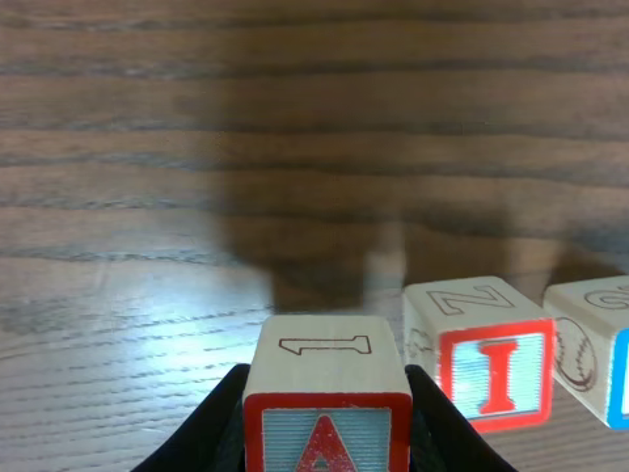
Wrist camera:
[request] Between point (481,55) and the block @ (328,392), what's the distance in centimetres? Number only.
[reply] 9.5
[request] Between point (531,167) and point (376,93), what's the distance in centimetres? Number only.
[reply] 5.0
[request] Between point (461,286) and point (294,64), what's the distance in centimetres? Number only.
[reply] 7.6
[request] Between point (513,151) and point (290,37), what's the distance in centimetres? Number only.
[reply] 6.9
[request] Is it the block @ (328,392) or point (294,64) that's closer to the camera?
[reply] block @ (328,392)
[request] How far off is point (513,151) from whoever took this picture in centimetres? Number only.
[reply] 11.9
[request] depth from camera for point (290,37)
(in centimetres) Number only.
[reply] 10.8
[request] Give me the range from the camera to point (376,93). (in centimetres) Number only.
[reply] 11.3
